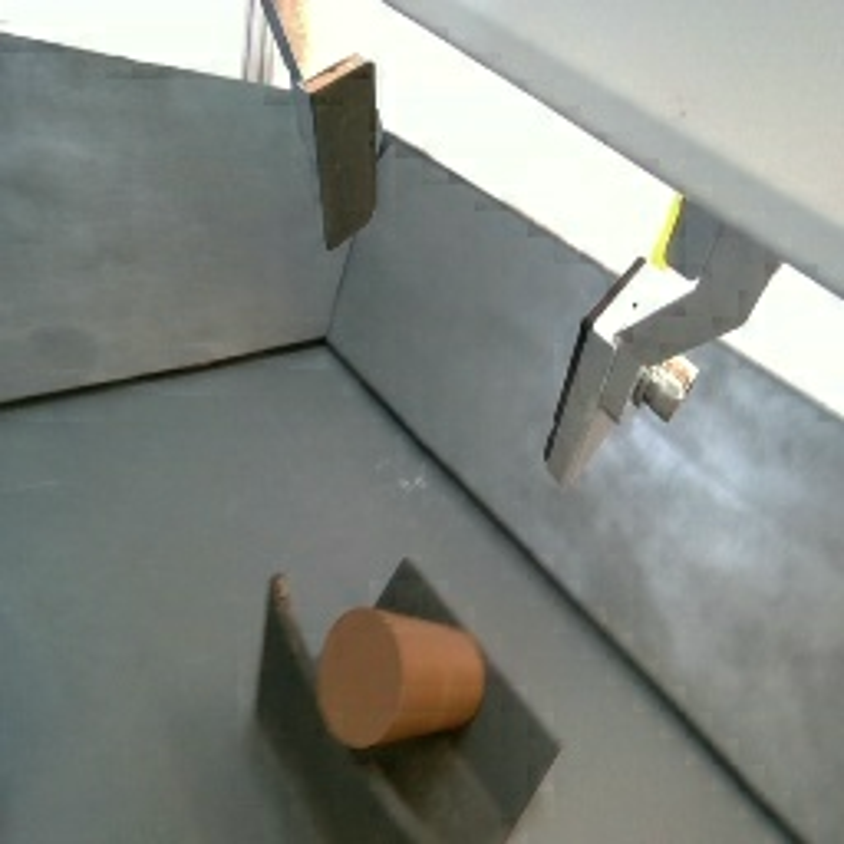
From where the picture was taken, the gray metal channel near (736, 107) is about 2 in away.
